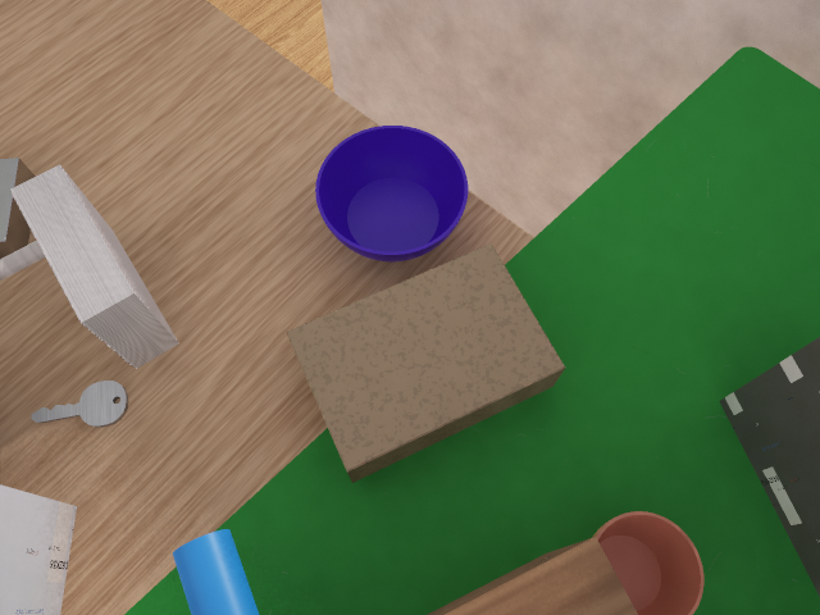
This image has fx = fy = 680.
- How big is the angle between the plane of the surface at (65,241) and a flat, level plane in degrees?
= 0
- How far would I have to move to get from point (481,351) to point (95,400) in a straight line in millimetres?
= 205
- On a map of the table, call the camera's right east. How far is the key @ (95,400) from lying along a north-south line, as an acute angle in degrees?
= 78
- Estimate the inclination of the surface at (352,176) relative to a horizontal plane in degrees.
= 60
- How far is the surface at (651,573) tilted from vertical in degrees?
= 90
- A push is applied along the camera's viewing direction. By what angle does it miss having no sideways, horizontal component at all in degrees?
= 23
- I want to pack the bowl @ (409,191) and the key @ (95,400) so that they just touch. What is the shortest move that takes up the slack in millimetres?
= 139
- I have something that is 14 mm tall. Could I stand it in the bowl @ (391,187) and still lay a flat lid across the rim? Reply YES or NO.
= YES
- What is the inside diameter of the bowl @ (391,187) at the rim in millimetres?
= 80
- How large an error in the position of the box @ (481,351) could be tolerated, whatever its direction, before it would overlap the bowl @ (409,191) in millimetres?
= 12
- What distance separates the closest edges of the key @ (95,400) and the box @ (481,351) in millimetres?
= 92
